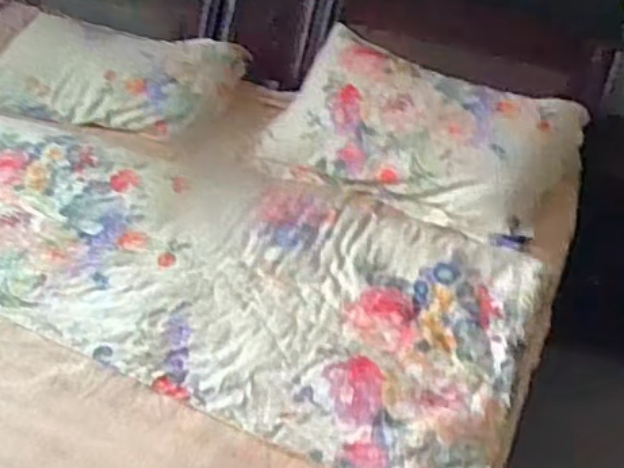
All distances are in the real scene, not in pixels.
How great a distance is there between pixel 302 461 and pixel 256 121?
1090 millimetres

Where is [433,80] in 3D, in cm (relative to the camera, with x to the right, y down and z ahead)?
(28.2, -35.7, 184.2)

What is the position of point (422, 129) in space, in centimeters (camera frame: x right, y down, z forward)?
(24.7, -23.4, 177.0)

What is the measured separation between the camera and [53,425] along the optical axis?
1.15 metres

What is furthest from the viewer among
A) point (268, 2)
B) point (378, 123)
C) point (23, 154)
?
point (268, 2)

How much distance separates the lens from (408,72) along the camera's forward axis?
1.88 metres

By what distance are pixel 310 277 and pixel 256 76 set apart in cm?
94.0

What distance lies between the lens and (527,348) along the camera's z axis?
1313mm

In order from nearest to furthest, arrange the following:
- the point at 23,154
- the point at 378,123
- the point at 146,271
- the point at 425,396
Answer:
the point at 425,396 → the point at 146,271 → the point at 23,154 → the point at 378,123

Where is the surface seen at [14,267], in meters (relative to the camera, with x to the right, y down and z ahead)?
(-0.525, 0.059, 1.366)

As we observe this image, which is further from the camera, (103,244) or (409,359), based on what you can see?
(103,244)

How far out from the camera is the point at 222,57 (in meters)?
2.12

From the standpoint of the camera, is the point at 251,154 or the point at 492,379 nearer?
the point at 492,379

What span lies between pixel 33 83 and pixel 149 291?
0.93 meters

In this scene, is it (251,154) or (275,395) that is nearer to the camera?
(275,395)

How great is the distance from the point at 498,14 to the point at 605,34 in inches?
10.84

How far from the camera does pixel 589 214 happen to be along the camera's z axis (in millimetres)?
2129

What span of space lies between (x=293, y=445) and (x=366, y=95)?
3.156 feet

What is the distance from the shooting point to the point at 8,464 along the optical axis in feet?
3.61

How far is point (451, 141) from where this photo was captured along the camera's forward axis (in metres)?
1.75

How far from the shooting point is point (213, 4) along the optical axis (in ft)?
7.37

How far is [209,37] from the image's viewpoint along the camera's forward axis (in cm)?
223.1

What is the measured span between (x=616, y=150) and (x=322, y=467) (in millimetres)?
1355
